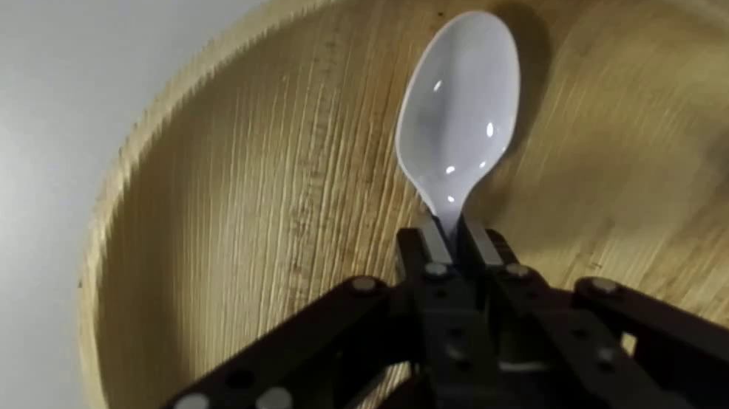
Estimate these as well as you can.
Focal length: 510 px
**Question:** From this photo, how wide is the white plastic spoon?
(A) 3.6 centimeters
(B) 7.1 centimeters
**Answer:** (A)

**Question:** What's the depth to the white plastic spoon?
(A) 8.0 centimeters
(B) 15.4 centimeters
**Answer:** (B)

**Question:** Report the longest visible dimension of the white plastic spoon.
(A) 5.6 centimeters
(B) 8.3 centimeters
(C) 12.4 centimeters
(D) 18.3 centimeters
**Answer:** (A)

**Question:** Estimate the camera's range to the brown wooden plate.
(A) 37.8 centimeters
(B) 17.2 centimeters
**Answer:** (B)

